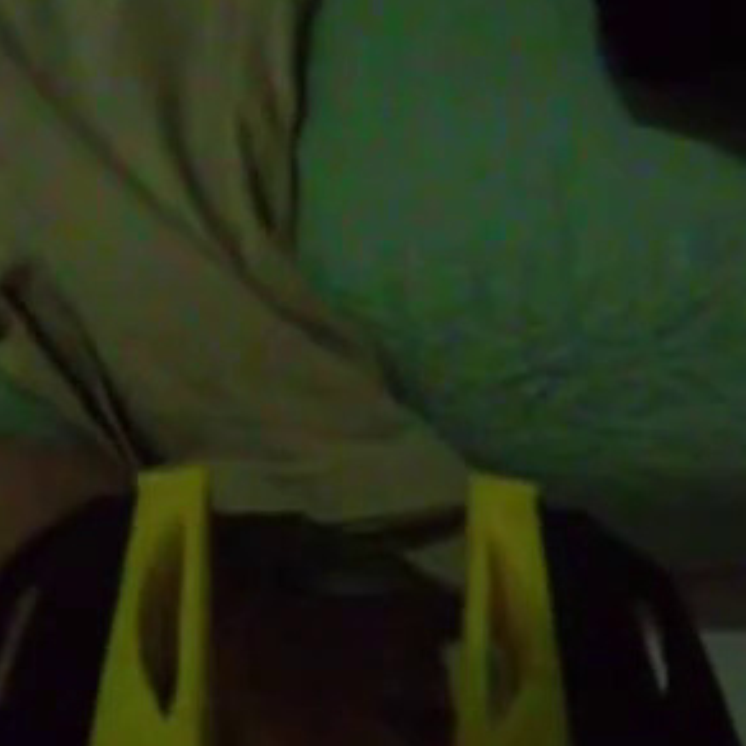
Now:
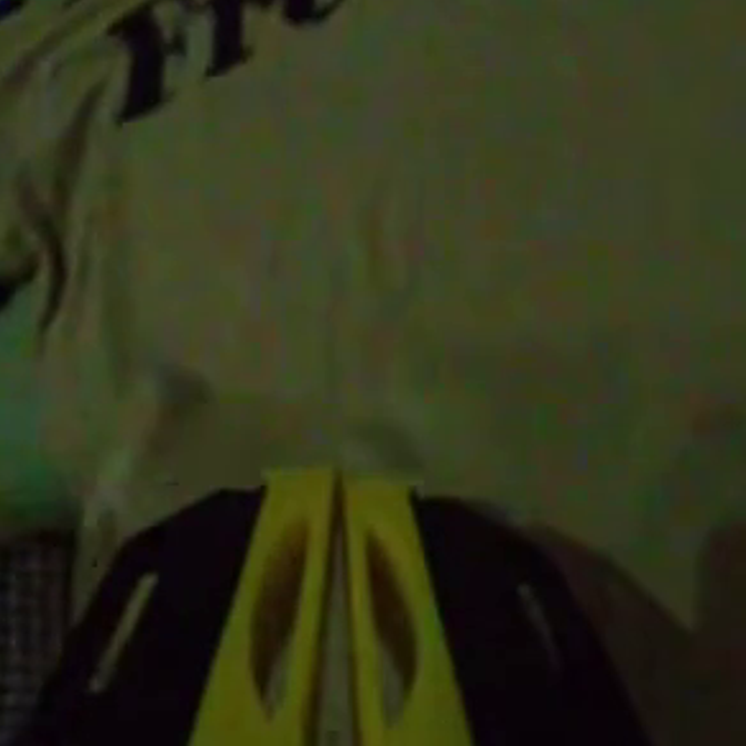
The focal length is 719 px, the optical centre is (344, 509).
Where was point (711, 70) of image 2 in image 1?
[231, 98]
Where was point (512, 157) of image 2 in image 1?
[41, 194]
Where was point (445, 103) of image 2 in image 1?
[12, 148]
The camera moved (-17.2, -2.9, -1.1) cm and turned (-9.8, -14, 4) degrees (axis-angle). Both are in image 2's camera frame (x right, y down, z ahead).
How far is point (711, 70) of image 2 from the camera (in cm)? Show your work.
Match in image 1: (231, 98)
Lens distortion: too large to triangulate
Depth: about 28.2 cm
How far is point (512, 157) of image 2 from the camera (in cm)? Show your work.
Match in image 1: (41, 194)
Lens distortion: too large to triangulate
Depth: about 33.8 cm
